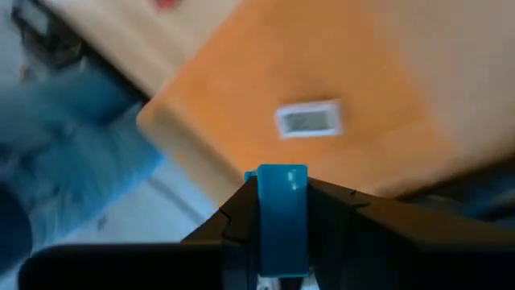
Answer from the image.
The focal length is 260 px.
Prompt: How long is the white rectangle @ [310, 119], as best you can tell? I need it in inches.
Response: 2.7

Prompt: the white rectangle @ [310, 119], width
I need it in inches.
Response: 1.5

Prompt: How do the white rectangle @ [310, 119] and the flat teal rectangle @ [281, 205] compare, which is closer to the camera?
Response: flat teal rectangle

